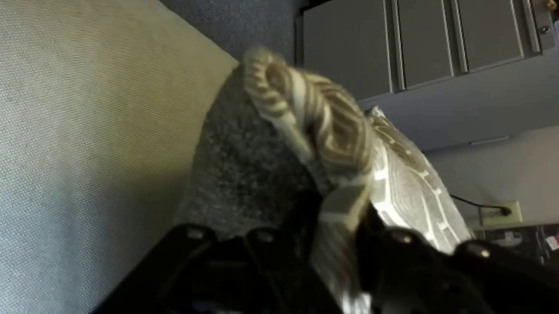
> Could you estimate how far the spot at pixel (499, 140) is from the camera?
I'd say 116.8 centimeters.
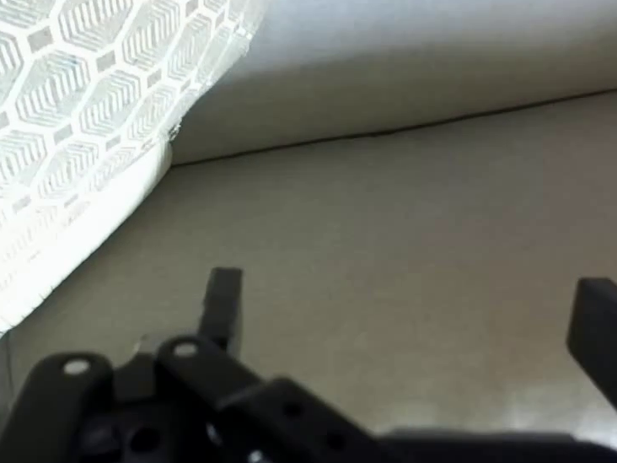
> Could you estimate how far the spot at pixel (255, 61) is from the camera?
I'd say 67.3 centimeters.
